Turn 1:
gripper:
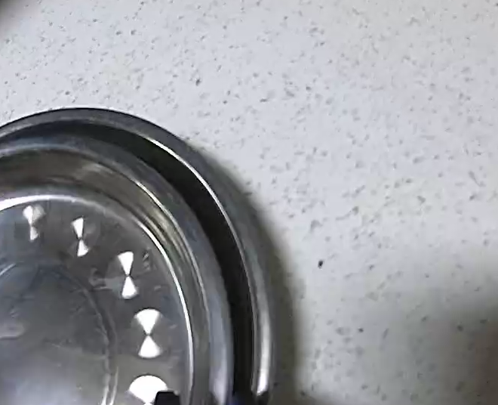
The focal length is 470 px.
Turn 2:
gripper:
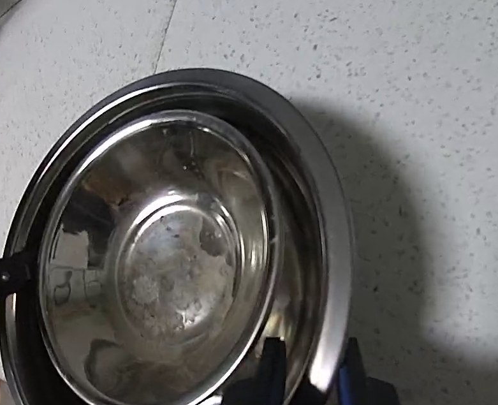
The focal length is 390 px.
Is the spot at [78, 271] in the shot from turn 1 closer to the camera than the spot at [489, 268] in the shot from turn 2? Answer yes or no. no
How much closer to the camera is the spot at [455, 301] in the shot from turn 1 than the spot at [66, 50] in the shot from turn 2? 19.2 cm
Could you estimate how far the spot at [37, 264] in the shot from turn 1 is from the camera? about 16.0 cm
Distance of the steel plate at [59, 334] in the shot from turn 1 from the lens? about 14.9 cm
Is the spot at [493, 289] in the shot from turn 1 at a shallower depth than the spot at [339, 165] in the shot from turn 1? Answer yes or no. yes
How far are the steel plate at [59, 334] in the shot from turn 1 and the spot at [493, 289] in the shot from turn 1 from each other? about 15.5 cm
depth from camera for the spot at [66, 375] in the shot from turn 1 about 14.3 cm
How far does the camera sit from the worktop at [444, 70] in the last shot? about 16.8 cm
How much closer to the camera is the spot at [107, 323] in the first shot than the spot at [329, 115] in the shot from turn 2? 3.8 cm
